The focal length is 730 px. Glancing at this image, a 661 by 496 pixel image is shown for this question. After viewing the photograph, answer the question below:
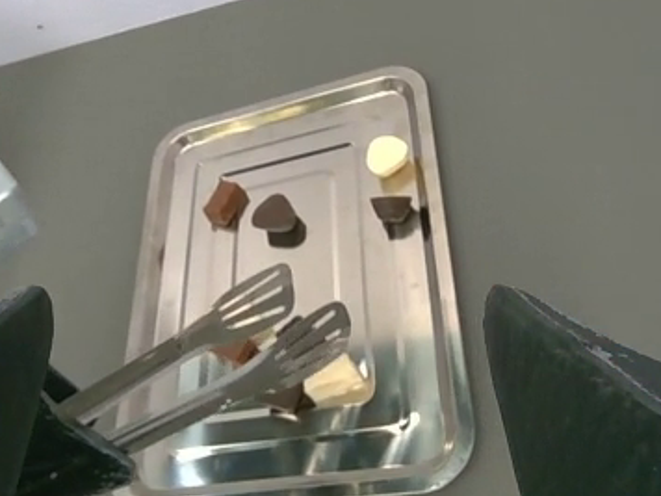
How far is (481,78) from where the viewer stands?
1.939 feet

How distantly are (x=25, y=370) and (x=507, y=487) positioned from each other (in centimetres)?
36.3

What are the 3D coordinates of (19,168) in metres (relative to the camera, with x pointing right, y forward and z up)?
(-0.330, 0.746, 0.084)

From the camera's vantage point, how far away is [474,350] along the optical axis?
1.585 feet

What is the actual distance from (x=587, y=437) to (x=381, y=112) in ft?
1.720

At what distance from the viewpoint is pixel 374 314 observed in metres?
0.521

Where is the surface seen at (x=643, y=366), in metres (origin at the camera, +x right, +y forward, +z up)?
(0.043, 0.103, -0.016)

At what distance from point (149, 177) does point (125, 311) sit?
0.451ft

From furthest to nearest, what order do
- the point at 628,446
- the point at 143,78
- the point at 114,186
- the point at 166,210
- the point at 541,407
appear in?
1. the point at 143,78
2. the point at 114,186
3. the point at 166,210
4. the point at 541,407
5. the point at 628,446

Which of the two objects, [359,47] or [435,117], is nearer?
[435,117]

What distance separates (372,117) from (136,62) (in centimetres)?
30.4

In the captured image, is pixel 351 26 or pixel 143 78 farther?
pixel 143 78

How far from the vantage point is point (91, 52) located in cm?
80.5

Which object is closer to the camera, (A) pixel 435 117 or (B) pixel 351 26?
(A) pixel 435 117

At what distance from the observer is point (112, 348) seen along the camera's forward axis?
587 millimetres

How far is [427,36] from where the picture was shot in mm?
634

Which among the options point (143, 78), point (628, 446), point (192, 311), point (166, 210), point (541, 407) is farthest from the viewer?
point (143, 78)

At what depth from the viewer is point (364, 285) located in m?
0.536

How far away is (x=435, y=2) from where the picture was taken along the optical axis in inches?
25.67

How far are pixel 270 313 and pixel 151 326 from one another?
223 millimetres

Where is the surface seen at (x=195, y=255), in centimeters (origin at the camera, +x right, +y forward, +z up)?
(-11.2, 60.2, -0.6)

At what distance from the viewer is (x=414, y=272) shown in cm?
52.7

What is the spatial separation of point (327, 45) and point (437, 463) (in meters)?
0.394
